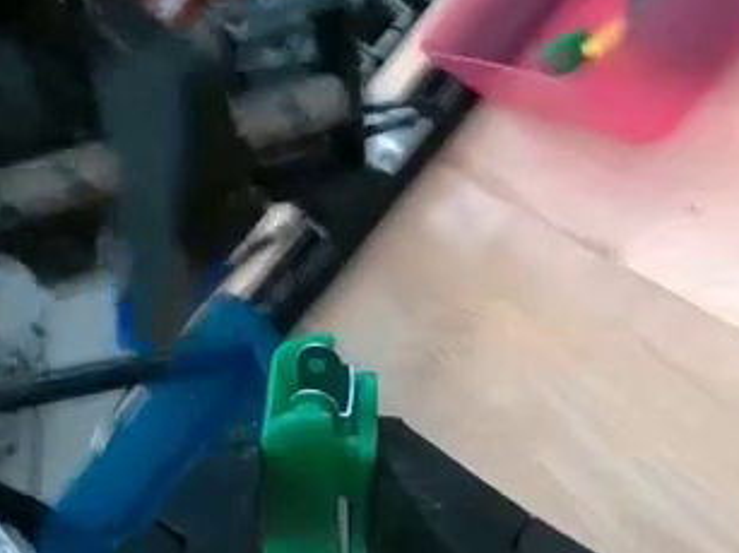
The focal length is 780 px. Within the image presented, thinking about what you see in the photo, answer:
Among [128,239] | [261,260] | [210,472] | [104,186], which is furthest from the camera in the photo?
[261,260]

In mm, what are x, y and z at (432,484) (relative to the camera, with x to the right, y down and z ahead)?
(6, 22, 84)

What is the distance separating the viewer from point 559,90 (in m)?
0.427

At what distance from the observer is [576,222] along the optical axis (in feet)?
1.459

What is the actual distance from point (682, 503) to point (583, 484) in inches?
1.71

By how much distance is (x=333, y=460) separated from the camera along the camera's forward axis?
0.304ft

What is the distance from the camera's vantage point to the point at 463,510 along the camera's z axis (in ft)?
0.254

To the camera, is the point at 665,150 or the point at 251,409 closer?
the point at 665,150

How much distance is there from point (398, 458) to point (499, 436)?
1.035 ft

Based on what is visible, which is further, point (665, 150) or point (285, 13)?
point (665, 150)

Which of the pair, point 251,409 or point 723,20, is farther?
point 251,409

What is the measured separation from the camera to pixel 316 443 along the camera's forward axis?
92 mm

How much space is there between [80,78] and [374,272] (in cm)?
38.5

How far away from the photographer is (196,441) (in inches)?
23.06

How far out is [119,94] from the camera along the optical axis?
0.174 metres

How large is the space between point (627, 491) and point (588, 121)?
20.6 centimetres

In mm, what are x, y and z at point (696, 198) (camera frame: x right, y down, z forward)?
(148, -35, 394)

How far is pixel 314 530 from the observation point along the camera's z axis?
0.314 feet

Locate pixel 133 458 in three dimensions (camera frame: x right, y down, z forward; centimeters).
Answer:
(-18.4, 14.2, 58.3)

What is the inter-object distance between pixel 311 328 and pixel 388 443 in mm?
492

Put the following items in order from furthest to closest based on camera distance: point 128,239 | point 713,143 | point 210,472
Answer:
point 713,143
point 128,239
point 210,472

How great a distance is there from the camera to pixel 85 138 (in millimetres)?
193

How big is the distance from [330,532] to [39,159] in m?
0.139
